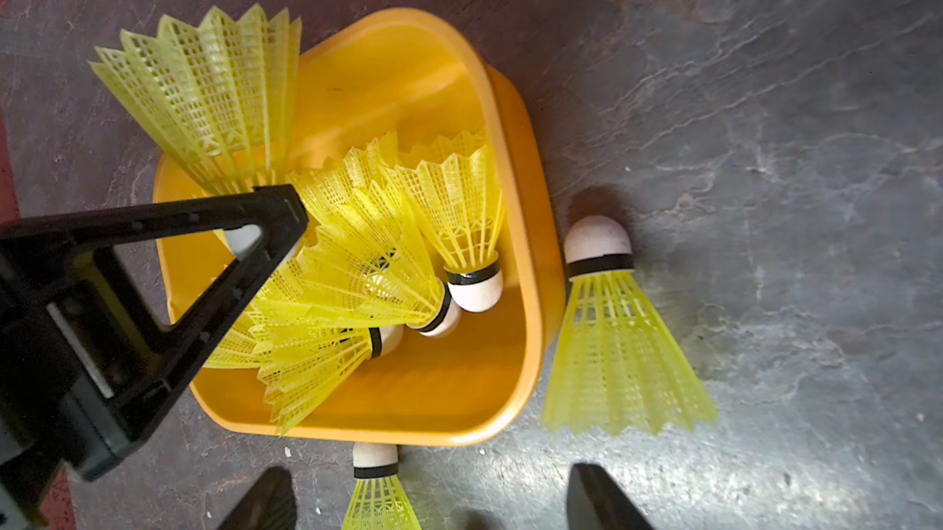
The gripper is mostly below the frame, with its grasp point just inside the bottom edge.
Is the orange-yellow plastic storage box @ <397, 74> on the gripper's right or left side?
left
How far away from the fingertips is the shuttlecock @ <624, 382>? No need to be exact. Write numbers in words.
one hundred millimetres
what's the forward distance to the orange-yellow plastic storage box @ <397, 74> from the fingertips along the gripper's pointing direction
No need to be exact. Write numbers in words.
one hundred seventy-nine millimetres
